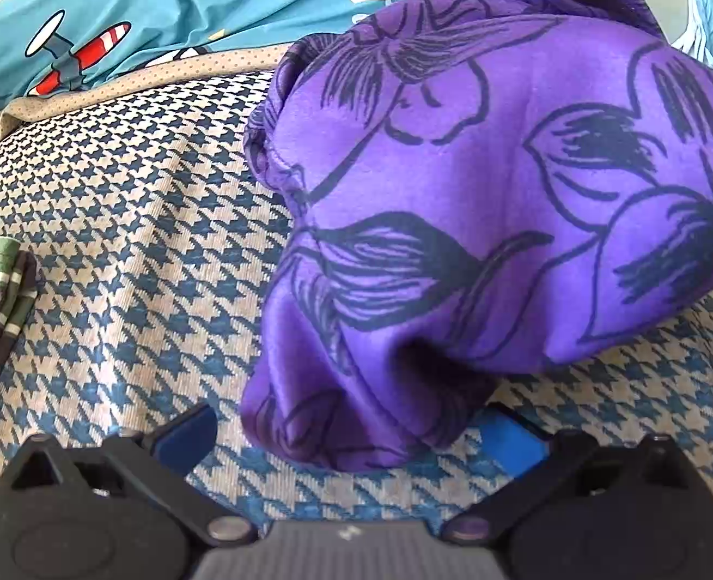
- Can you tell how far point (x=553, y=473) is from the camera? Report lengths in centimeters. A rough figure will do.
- 7 cm, roughly.
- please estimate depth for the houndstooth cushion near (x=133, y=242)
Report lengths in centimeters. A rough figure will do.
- Roughly 22 cm.
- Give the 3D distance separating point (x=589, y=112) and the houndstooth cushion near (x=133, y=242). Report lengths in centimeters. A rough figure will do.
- roughly 24 cm
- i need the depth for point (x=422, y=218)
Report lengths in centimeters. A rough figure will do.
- Depth: 10 cm.
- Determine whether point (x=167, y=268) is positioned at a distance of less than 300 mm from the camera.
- yes
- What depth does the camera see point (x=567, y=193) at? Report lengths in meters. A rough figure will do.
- Estimated at 0.09 m.
